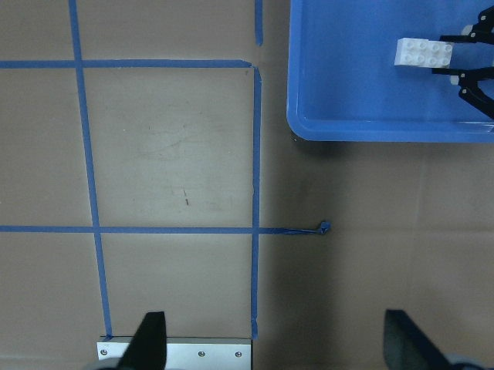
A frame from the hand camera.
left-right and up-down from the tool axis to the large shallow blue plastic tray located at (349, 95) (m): right by 0.12 and up by 0.14
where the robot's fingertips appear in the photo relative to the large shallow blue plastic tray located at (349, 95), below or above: below
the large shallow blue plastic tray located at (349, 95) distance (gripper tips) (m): 0.39
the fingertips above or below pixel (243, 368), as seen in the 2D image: above
